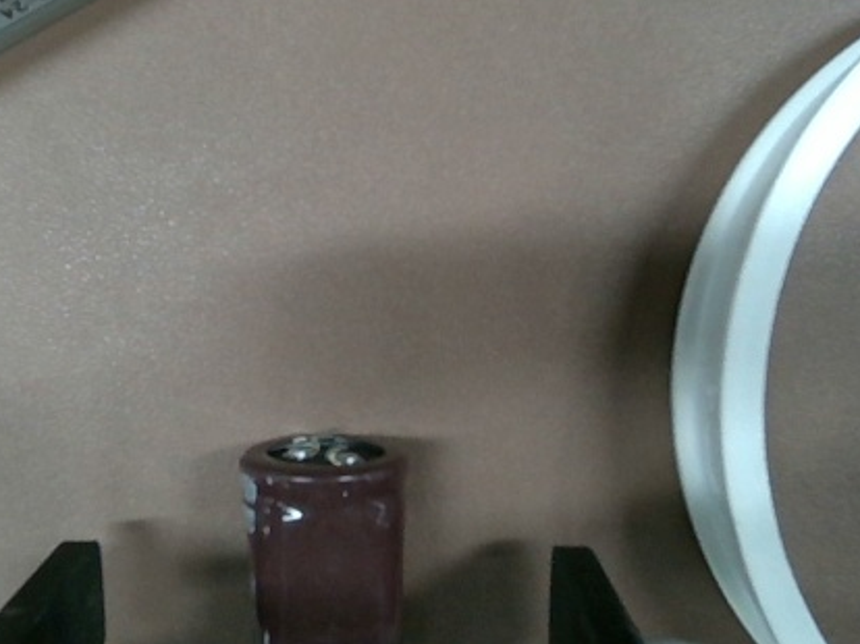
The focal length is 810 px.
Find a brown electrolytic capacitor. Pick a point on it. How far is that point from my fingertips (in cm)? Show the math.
Where the fingertips would meet: at (325, 593), depth ≈ 16.4 cm
Brown electrolytic capacitor: at (320, 493), depth ≈ 13.0 cm
Ahead = object depth − fingertip depth = 13.0 − 16.4 = -3.4 cm
Right of the fingertips ≈ 0.1 cm
Down from the fingertips ≈ -2.9 cm
Straight-line distance = √(ahead² + right² + down²) = √((-3.4)² + 0.1² + (-2.9)²) = 4.5 cm
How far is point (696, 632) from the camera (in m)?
0.157
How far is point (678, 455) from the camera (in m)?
0.153
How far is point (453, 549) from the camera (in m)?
0.158
